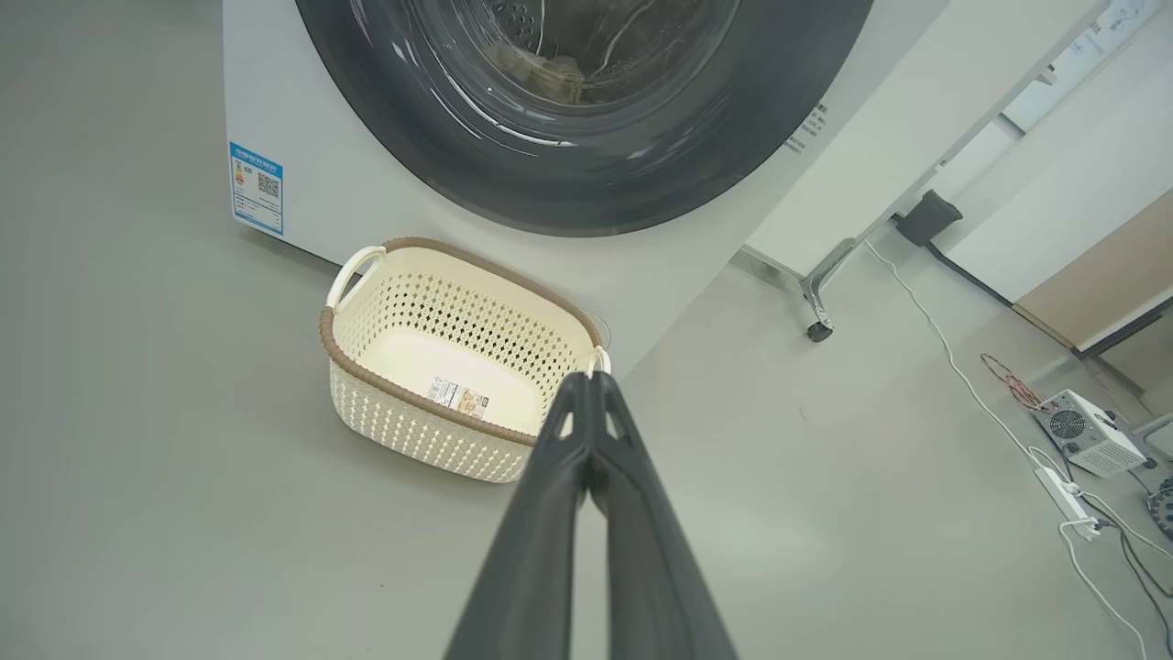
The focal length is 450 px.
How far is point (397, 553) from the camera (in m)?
0.429
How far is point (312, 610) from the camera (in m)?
0.371
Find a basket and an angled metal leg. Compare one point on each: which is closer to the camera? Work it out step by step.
Basket: at (454, 342), depth: about 62.3 cm
Angled metal leg: at (820, 331), depth: about 121.1 cm
Depths: 62.3 < 121.1
Answer: basket
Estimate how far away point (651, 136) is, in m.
0.430
